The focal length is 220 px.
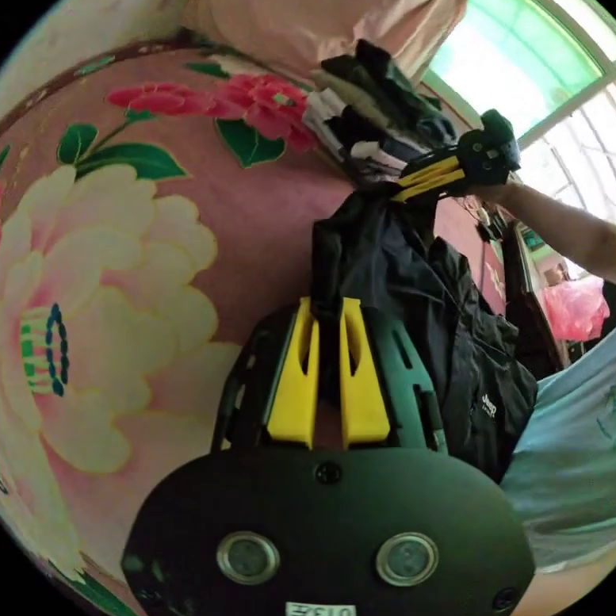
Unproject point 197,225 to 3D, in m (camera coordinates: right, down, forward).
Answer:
(-0.161, -0.116, 0.288)

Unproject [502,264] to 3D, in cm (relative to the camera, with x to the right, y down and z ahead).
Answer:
(88.8, -19.8, 77.1)

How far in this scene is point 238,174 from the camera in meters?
0.346

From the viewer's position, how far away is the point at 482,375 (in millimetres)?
330

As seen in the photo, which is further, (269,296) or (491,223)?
(491,223)

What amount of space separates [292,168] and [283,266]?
9.42 inches

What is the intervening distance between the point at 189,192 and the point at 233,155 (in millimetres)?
129

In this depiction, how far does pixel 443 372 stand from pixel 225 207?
42.3 cm

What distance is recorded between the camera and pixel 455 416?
0.915 feet

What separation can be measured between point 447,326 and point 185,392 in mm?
393

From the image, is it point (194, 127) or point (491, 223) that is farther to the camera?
point (491, 223)

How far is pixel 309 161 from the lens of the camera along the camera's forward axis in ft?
1.431

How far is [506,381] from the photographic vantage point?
13.61 inches

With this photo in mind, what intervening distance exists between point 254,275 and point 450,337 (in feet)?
1.077

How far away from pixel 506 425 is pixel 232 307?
54.6cm

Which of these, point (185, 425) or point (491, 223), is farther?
point (491, 223)

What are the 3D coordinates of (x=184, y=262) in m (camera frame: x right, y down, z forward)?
(-0.162, -0.057, 0.265)

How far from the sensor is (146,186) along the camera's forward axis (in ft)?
0.887

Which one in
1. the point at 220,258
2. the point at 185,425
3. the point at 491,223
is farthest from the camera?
the point at 491,223

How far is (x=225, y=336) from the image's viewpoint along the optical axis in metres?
0.258

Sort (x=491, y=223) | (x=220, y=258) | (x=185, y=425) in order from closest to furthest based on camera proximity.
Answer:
(x=185, y=425) → (x=220, y=258) → (x=491, y=223)

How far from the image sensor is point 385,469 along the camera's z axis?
0.046 m

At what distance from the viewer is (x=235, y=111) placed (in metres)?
0.409
